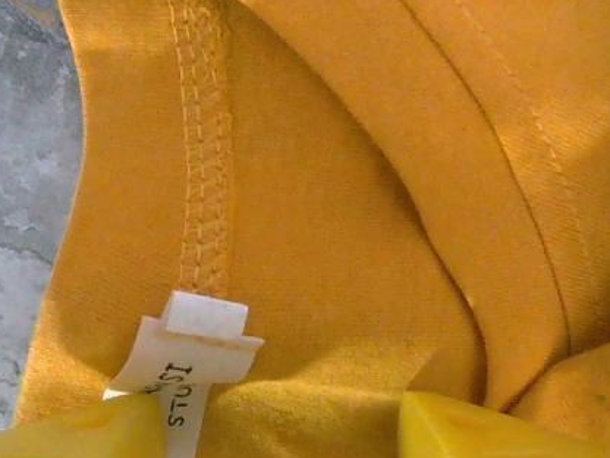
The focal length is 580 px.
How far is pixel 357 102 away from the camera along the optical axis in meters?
0.083

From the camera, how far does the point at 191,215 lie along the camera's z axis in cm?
8.1

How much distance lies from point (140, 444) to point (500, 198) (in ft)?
0.208

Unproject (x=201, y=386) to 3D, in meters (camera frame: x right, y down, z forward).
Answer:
(-0.015, 0.023, 0.086)

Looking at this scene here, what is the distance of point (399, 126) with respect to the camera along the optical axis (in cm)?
8.4

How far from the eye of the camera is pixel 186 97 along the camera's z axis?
0.264 ft

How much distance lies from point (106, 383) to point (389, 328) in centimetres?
4.2

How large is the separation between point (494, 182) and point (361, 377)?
0.035m

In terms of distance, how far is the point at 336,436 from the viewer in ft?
0.302

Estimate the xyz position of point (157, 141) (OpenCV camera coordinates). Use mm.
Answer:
(-21, -12, 81)

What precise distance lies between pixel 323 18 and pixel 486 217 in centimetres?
3.8

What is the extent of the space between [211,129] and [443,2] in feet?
0.122

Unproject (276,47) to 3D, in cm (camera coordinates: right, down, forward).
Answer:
(-0.4, -2.7, 8.3)

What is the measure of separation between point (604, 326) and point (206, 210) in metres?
0.064

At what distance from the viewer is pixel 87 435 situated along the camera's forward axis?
7.4 centimetres

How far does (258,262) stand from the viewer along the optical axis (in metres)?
0.084

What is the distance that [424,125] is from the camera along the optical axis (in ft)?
0.275

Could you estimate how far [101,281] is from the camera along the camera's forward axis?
7.8 centimetres
